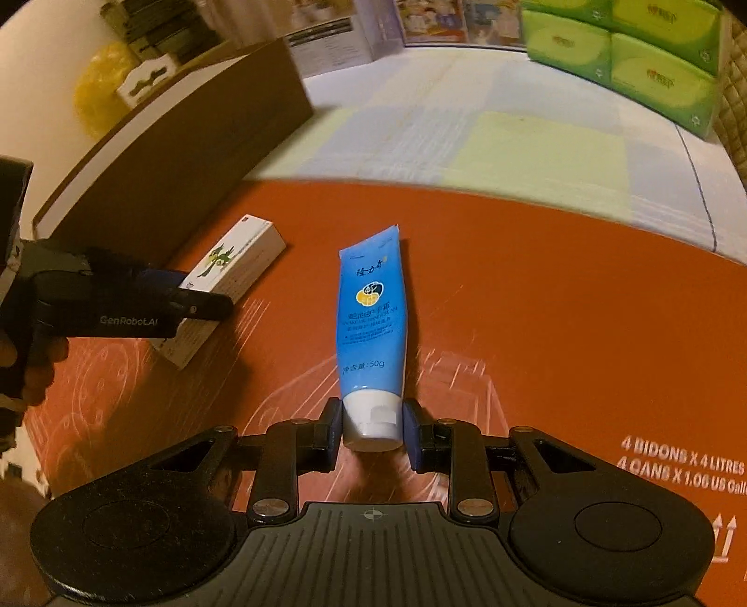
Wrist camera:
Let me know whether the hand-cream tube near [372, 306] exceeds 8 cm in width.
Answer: No
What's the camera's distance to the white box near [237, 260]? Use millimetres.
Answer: 240 mm
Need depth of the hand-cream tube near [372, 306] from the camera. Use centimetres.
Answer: 17.3 cm
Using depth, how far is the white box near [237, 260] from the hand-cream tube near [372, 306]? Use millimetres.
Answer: 125 mm
